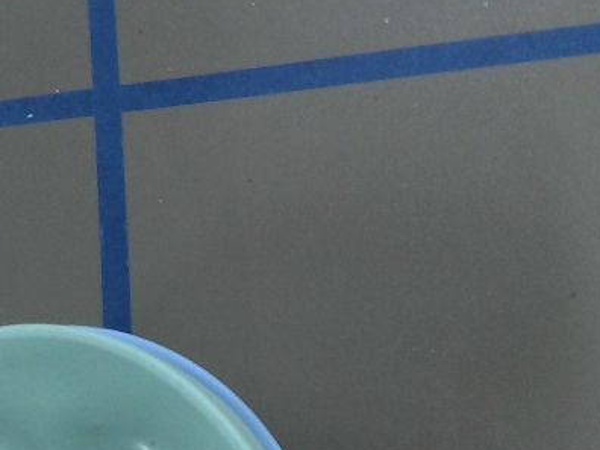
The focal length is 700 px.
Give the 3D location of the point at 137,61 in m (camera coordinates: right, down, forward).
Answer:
(-0.058, -0.058, 0.245)

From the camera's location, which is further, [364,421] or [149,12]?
[149,12]

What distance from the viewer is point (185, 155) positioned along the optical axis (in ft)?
0.786

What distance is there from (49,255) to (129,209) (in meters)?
0.033

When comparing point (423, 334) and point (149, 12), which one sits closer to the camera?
point (423, 334)

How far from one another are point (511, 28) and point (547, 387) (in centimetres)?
11.6

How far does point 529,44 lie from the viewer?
237mm

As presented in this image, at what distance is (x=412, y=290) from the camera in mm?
228

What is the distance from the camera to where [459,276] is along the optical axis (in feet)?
0.749

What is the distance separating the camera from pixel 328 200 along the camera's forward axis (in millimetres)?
234

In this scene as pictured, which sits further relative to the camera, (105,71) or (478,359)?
(105,71)

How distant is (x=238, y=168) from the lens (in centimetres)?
23.8

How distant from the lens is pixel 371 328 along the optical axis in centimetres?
22.7

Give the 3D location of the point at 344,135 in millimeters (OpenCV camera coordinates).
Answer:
(15, -30, 237)

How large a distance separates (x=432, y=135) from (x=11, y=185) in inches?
5.78

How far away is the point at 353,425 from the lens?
223 mm

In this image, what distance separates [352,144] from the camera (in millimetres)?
236

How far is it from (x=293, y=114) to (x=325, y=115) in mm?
11

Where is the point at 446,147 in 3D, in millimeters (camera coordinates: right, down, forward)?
(47, -25, 234)

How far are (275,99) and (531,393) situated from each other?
12.6cm

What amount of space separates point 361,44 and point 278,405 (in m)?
0.124
